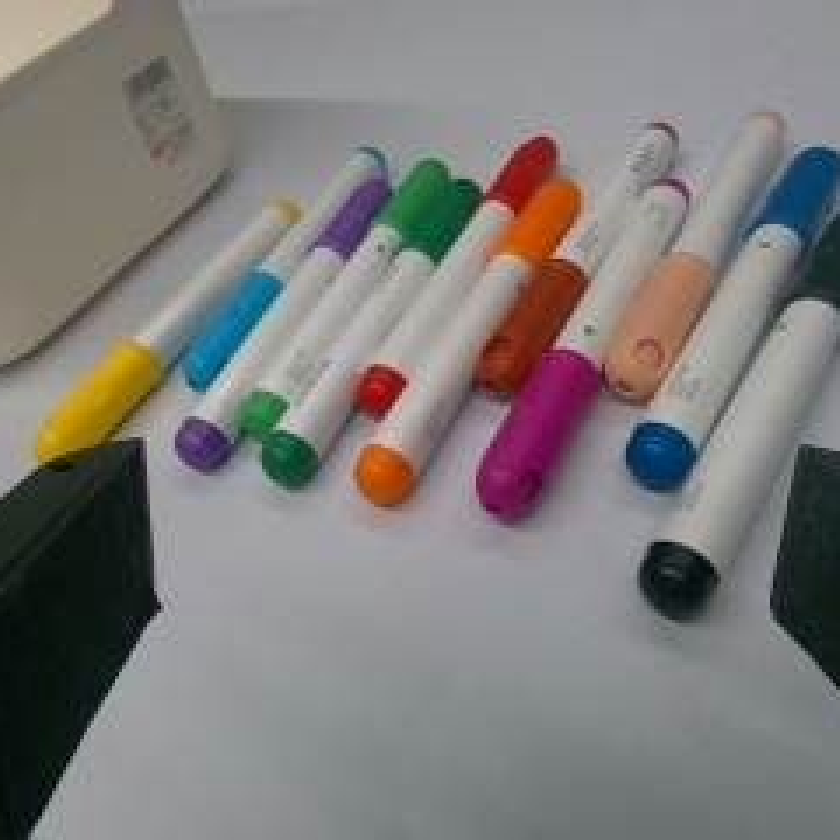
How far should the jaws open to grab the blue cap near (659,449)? about 1.5 centimeters
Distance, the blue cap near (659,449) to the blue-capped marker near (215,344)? about 13.8 centimeters
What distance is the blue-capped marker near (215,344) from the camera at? about 24.0 centimeters
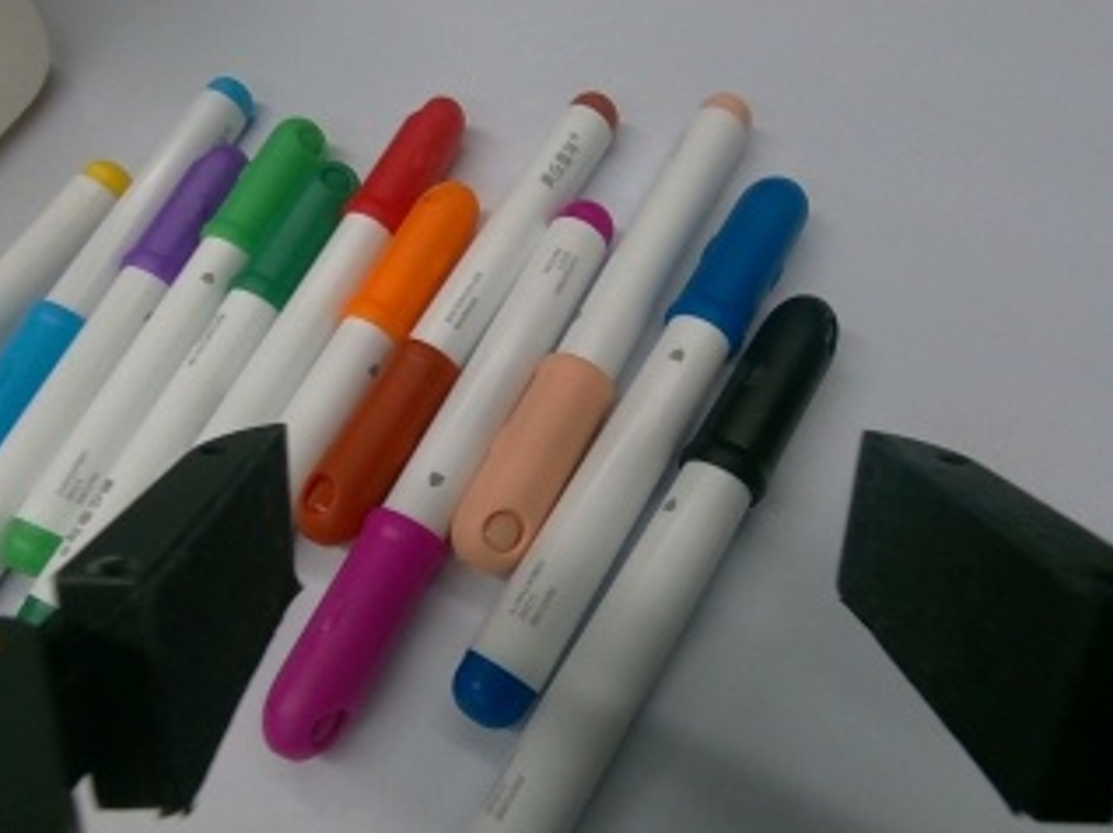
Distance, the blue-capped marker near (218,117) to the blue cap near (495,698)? about 18.4 centimeters
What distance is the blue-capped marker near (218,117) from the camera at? about 22.5 centimeters
